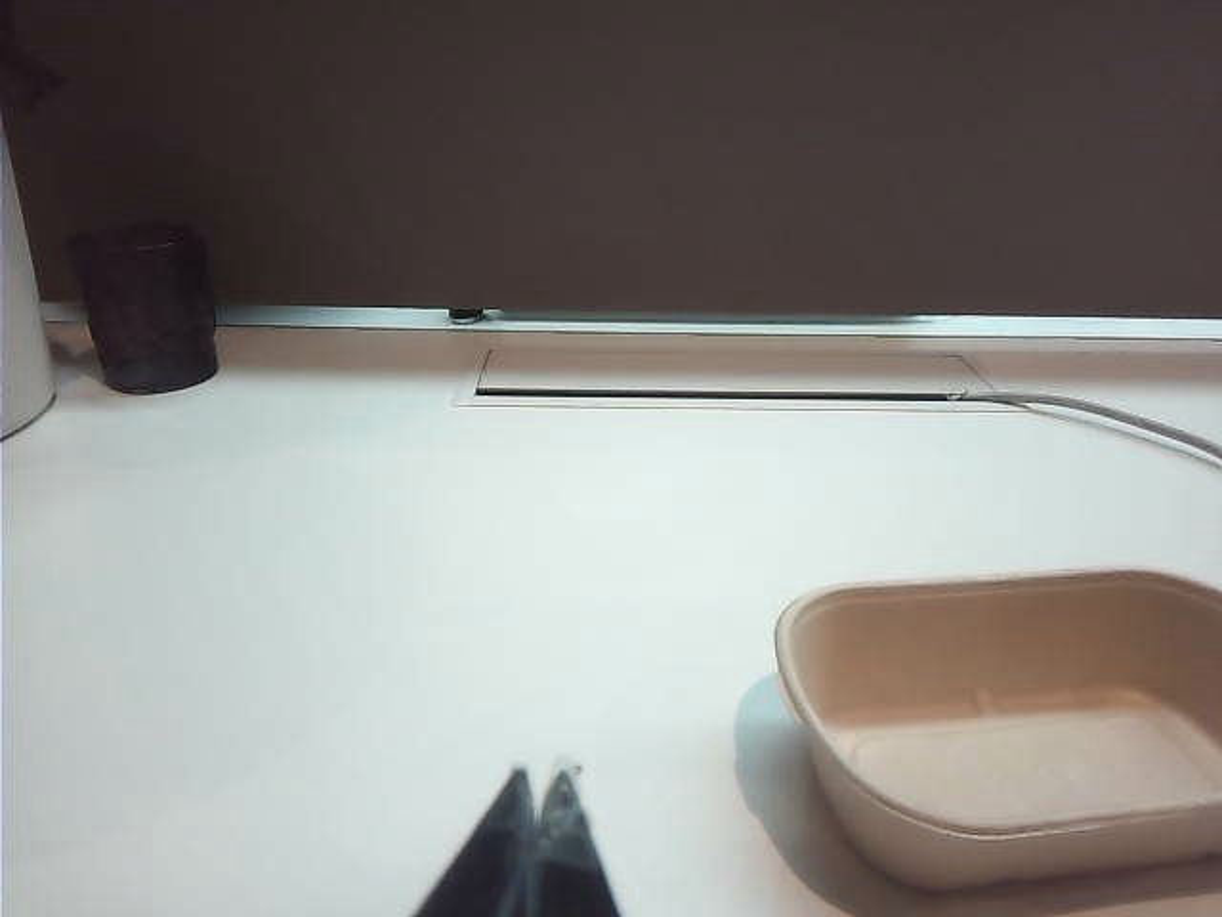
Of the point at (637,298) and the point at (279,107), the point at (279,107) is higher.
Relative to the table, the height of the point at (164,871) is 0.000 m.
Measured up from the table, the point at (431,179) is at 0.122 m.
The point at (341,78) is 0.187 m above the table.
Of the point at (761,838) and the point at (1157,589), the point at (1157,589) is higher.
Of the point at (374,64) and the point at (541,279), the point at (374,64) is higher.
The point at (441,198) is 0.109 m above the table.
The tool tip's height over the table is 0.162 m.
